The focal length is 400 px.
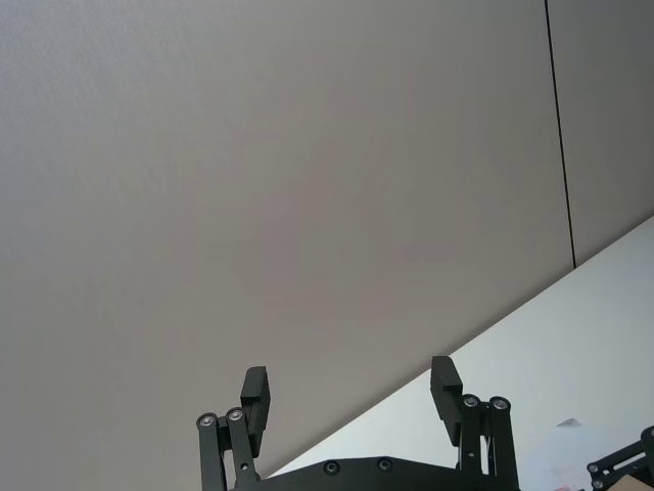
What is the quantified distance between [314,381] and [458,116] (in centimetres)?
30.6

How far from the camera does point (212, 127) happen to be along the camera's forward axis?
0.30 meters

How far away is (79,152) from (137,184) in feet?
0.13

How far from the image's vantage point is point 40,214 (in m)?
0.27

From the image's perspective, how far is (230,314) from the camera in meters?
0.34

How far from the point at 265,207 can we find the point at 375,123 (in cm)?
12.8

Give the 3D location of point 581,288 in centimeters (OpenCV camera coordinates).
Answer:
(29.3, 4.8, 45.7)

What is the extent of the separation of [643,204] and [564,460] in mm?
514

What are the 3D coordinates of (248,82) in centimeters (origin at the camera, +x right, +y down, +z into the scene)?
(-5.9, -12.7, 30.9)

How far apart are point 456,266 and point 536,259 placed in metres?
0.15

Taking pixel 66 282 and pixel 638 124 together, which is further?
pixel 638 124

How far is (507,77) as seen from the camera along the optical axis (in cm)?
44.2

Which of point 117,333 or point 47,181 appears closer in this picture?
point 47,181

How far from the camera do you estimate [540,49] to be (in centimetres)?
46.1

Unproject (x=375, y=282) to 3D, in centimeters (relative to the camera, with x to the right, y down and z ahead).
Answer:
(4.9, 3.5, 40.2)

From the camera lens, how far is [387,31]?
0.35 meters

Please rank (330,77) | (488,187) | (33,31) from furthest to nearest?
1. (488,187)
2. (330,77)
3. (33,31)

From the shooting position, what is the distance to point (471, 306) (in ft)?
1.58

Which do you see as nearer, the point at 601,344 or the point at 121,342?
the point at 121,342

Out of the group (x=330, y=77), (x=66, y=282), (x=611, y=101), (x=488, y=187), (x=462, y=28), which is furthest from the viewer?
(x=611, y=101)

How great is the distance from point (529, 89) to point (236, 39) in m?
0.35

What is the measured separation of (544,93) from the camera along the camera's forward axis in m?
0.48

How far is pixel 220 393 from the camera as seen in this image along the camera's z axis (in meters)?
0.35
